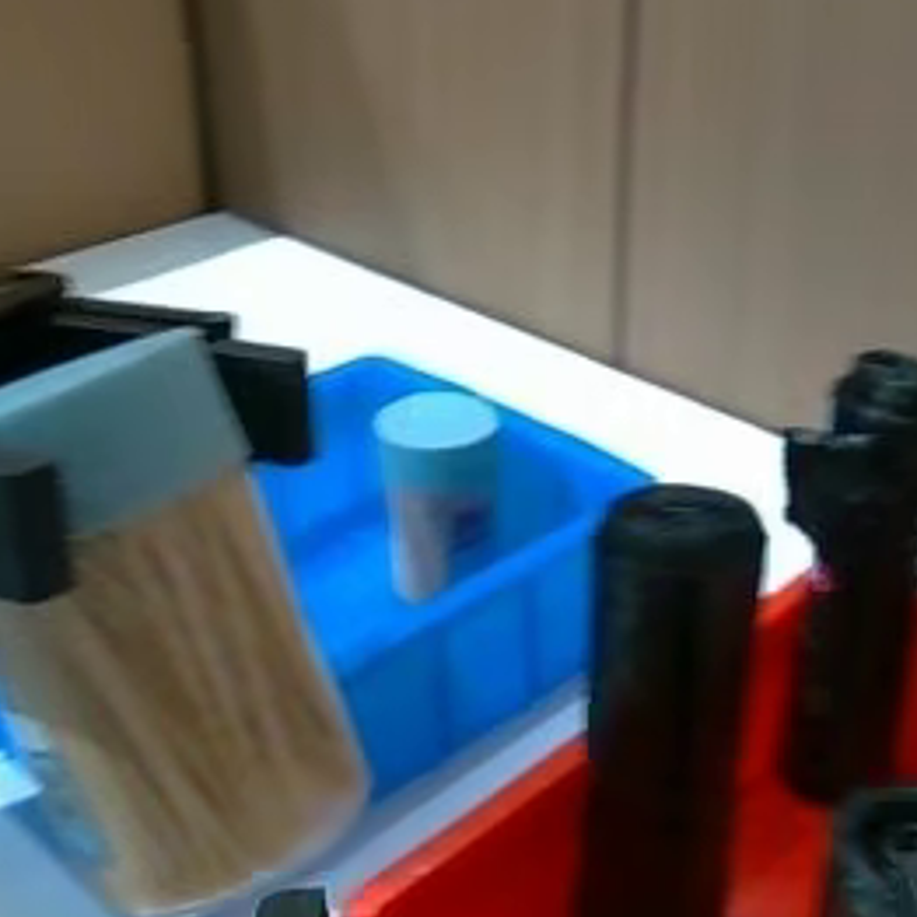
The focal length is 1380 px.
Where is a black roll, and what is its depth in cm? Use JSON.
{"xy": [677, 547], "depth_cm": 33.3}
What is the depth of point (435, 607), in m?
0.470
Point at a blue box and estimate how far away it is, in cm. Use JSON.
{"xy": [428, 673], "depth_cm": 47.6}
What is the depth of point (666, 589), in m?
0.334
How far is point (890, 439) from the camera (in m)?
0.418
